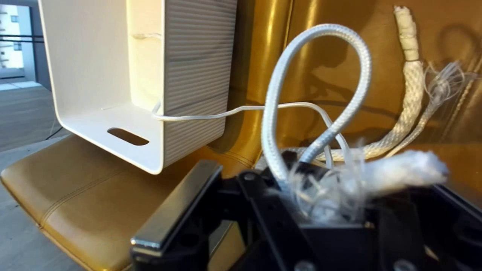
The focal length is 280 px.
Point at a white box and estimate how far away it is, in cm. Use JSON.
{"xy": [116, 72], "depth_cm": 59.0}
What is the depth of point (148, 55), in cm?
56.7
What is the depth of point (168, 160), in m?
0.400
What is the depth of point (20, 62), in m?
2.600
